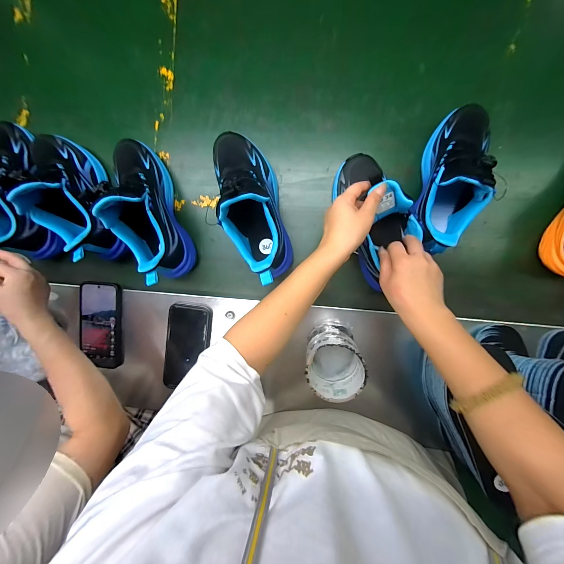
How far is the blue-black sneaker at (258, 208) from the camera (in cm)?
41.9
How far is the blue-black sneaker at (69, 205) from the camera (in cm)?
45.0
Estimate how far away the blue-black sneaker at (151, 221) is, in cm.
44.3
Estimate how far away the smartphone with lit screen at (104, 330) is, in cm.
50.5
